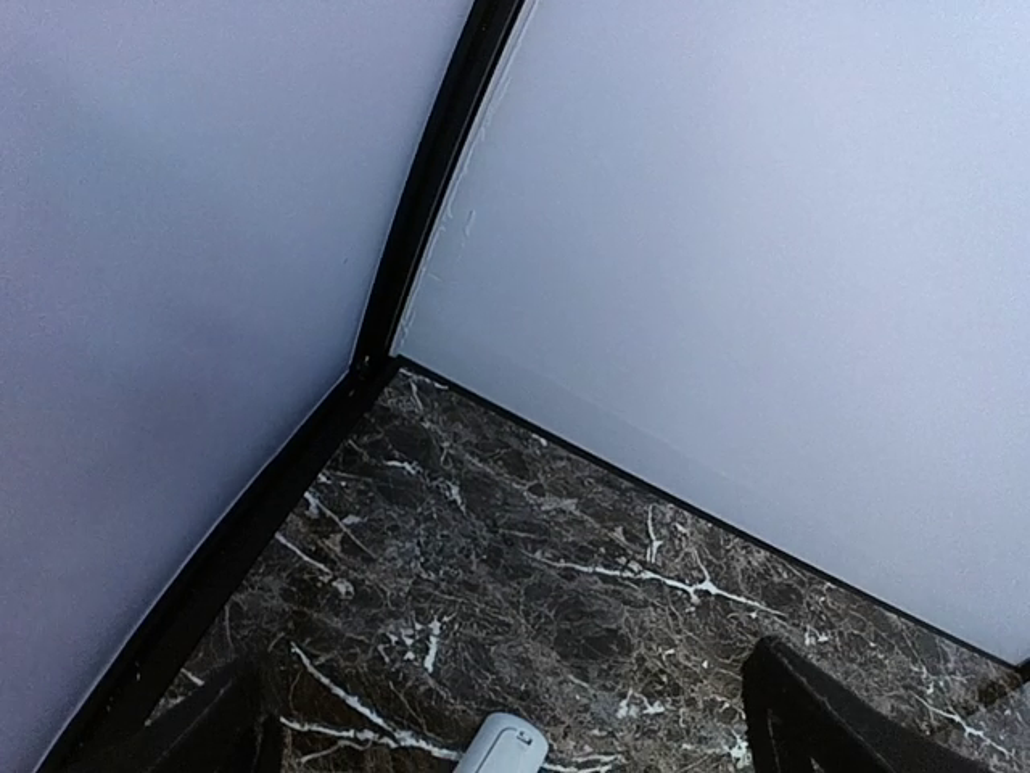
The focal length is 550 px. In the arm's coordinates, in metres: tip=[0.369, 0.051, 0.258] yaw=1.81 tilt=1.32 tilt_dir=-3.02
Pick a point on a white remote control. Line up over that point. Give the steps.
White remote control: pixel (509, 744)
Where the gripper would land: below the picture
Error right in the picture ≈ 0.097 m
Error up in the picture ≈ 0.045 m
Picture right, in the arm's axes = (cos(yaw), sin(yaw)) = (cos(1.81), sin(1.81)) = (-0.237, 0.972)
Picture up, in the arm's axes = (-sin(yaw), cos(yaw)) = (-0.972, -0.237)
Move = error right · picture right + error up · picture up = 0.097 · (-0.237, 0.972) + 0.045 · (-0.972, -0.237) = (-0.067, 0.084) m
Target = tip + move = (0.369, 0.051) + (-0.067, 0.084) = (0.302, 0.135) m
Length of the move = √((-0.067)² + 0.084²) = 0.107 m
Lined up to begin with (within 0.02 m)? 0.107 ≥ 0.02, so no
